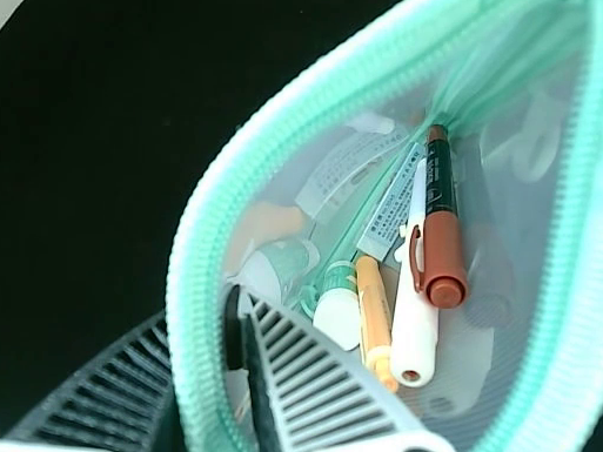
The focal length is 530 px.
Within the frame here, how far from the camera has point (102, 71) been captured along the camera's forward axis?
0.282 meters

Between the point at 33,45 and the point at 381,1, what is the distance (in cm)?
19.2

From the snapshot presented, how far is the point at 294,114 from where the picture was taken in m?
0.099

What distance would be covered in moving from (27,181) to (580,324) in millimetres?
286

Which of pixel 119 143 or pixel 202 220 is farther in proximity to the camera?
pixel 119 143

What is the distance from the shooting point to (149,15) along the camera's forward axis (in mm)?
274

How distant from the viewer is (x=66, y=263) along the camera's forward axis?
292mm

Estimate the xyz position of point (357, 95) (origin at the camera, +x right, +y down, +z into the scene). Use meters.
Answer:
(0.011, -0.025, 0.101)

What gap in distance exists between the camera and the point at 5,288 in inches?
11.87

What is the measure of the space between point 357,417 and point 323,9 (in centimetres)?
21.3

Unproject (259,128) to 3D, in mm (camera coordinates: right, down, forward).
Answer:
(-8, -18, 99)

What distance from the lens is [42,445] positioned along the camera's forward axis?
0.267ft

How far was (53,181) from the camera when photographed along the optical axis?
0.954ft

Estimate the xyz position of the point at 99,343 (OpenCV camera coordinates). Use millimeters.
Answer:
(-112, 65, 290)

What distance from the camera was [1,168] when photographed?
29.9cm

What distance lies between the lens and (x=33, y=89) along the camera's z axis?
0.959 feet

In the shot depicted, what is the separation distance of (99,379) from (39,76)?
9.82 inches

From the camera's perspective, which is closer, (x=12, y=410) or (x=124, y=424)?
(x=124, y=424)

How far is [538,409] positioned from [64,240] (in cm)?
25.9
